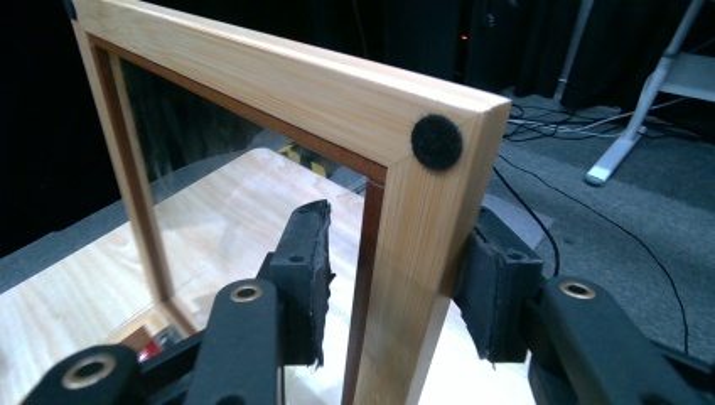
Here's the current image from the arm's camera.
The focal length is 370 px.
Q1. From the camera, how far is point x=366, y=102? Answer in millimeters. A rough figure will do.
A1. ~77 mm

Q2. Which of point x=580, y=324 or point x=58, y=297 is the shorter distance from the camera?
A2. Point x=580, y=324

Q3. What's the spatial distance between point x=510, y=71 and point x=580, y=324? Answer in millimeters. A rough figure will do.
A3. ~2088 mm

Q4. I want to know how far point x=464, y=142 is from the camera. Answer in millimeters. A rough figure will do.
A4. ~67 mm

